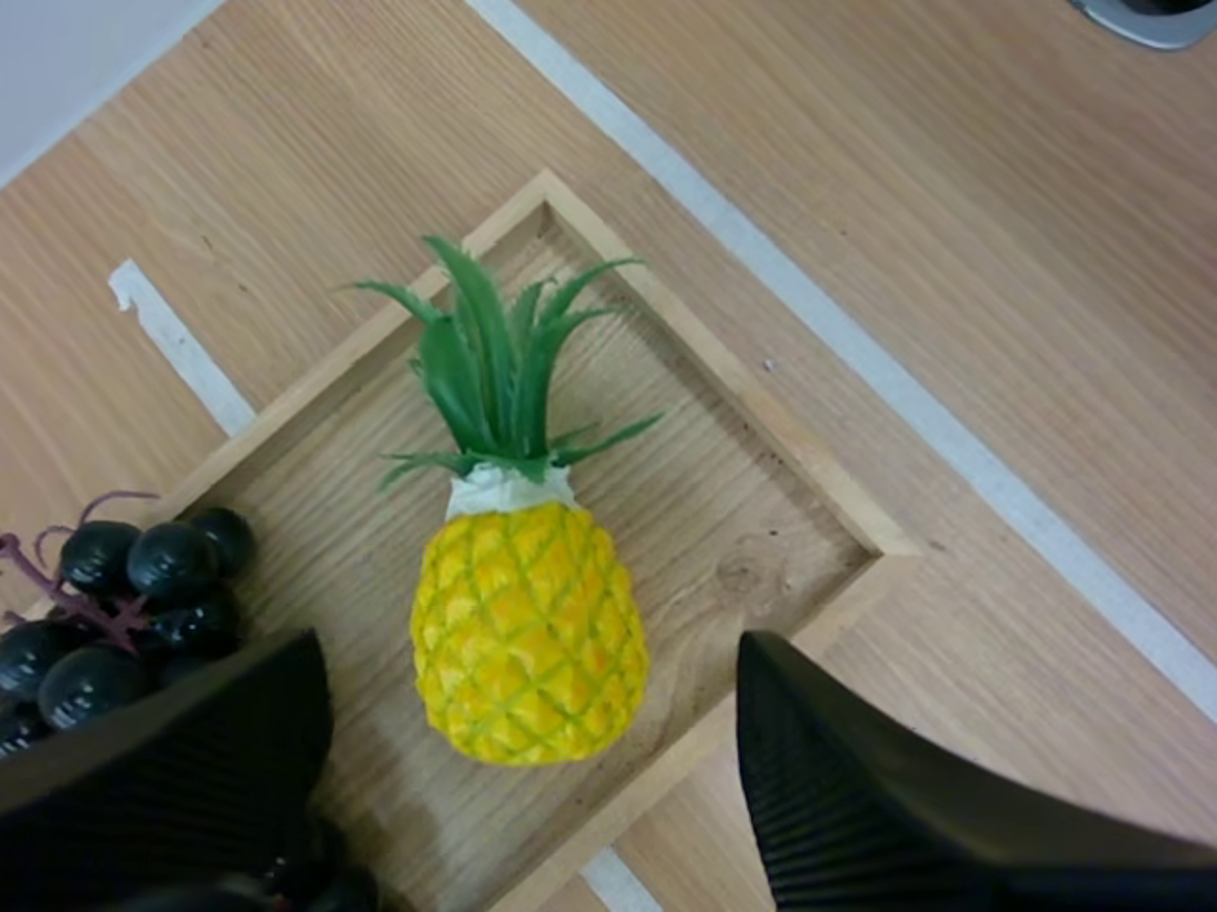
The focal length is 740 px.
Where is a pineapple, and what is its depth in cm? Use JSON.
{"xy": [525, 626], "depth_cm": 16.2}
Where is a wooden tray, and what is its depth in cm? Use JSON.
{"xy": [736, 521], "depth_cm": 22.0}
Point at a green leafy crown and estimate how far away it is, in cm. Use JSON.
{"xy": [487, 356], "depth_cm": 18.1}
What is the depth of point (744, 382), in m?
0.210
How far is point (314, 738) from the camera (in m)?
0.114
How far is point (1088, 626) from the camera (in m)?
0.214
